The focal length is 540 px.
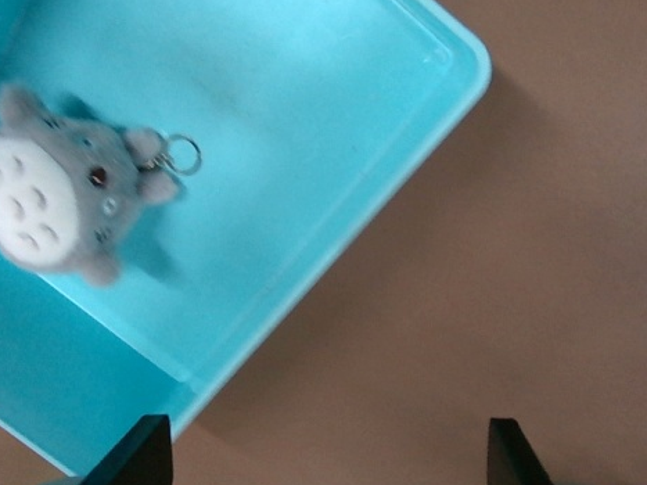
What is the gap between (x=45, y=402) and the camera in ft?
1.119

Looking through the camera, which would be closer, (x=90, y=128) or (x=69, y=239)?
(x=69, y=239)

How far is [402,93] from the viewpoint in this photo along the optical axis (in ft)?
0.979

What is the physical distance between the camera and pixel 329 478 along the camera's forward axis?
41.1 cm

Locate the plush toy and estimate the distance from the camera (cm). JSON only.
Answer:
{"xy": [56, 200], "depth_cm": 29.4}

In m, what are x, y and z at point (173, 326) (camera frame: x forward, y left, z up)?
(0.391, 0.106, -0.060)

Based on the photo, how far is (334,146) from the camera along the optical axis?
318 millimetres

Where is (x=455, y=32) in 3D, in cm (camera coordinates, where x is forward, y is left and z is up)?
(18.8, -4.7, 7.5)

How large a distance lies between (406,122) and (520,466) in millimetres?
218

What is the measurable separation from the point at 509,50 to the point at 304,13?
0.370 feet

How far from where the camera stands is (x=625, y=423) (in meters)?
0.340

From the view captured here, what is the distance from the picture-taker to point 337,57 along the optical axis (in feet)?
0.983

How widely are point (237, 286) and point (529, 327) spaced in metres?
0.193

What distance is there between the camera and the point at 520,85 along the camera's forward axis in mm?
283

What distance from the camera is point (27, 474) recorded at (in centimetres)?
48.1

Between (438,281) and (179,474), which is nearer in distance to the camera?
(438,281)

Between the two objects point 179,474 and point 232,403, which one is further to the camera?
point 179,474

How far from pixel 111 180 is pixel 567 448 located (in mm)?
341
